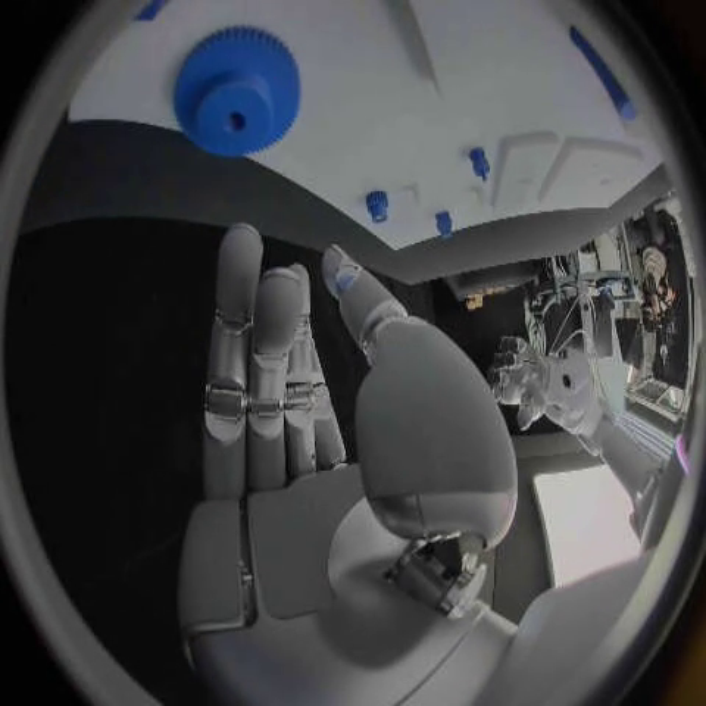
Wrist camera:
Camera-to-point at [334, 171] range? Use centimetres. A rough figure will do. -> 13 centimeters.
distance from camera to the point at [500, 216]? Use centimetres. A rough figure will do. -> 21 centimeters.
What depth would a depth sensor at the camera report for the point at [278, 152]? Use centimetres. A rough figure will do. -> 10 centimeters.
